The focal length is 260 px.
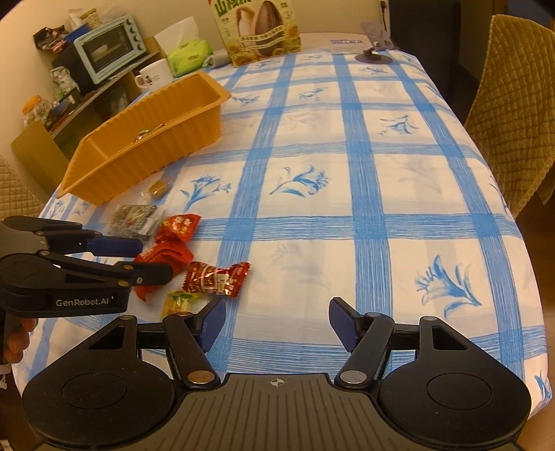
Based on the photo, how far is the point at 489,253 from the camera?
17.0 centimetres

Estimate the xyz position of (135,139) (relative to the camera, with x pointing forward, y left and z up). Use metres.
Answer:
(0.376, 0.243, 0.173)

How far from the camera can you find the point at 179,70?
24.34 inches

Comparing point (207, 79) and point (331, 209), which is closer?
point (331, 209)

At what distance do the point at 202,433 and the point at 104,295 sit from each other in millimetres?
125

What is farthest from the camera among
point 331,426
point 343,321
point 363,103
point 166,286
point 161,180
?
point 363,103

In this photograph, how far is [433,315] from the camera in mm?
159

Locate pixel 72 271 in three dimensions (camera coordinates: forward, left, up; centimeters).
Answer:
(11.7, 12.0, -1.8)

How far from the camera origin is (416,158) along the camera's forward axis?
0.812 ft

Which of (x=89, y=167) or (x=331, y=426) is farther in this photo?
(x=89, y=167)

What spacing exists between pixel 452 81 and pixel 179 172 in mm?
1062

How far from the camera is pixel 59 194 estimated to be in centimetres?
25.1

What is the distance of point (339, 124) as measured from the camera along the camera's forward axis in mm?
307

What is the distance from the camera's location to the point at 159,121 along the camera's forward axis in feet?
1.360

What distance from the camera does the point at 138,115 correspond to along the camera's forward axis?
39.1cm

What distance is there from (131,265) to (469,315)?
251mm

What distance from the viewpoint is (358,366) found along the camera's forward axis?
0.061 m

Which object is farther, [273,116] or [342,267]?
[273,116]

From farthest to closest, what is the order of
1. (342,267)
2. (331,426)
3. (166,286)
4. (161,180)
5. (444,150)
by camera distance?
(161,180) → (444,150) → (166,286) → (342,267) → (331,426)

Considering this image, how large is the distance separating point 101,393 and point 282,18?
28.01 inches

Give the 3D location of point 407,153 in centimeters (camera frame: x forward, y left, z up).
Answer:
(25.4, -14.7, 9.7)

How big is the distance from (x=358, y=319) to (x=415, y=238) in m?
0.137

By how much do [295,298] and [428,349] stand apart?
0.432ft
